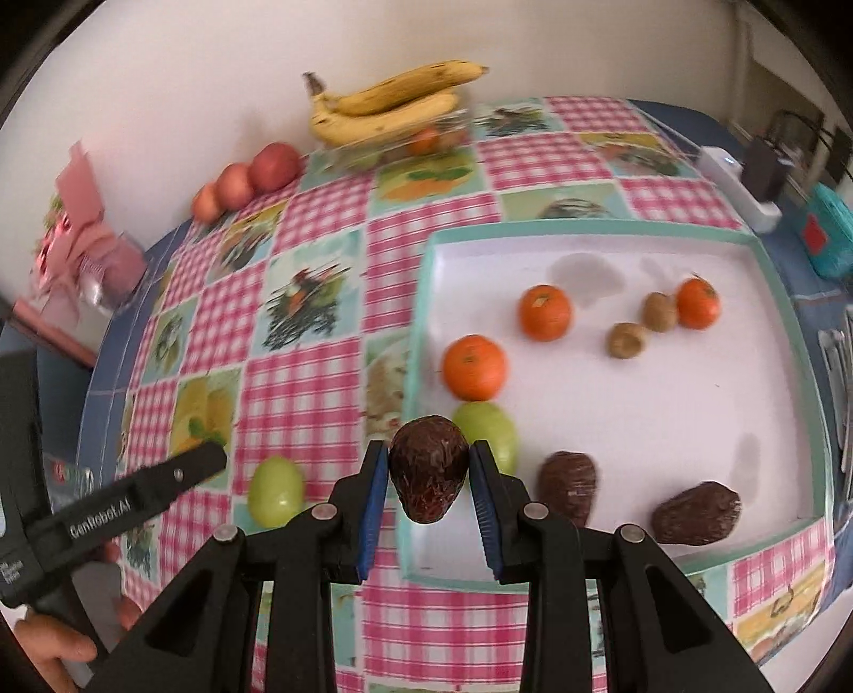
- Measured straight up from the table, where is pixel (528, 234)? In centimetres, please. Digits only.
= 1.9
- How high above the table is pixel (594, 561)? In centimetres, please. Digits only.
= 11.4
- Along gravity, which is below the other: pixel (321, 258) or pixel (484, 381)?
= pixel (321, 258)
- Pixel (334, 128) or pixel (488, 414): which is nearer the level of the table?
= pixel (488, 414)
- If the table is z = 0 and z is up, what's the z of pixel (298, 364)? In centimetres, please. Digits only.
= 0.0
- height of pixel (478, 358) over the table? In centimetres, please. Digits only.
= 3.6
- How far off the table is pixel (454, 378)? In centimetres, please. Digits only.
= 3.1
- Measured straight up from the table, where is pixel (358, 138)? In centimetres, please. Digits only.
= 5.7
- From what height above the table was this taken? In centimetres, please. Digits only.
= 20.1
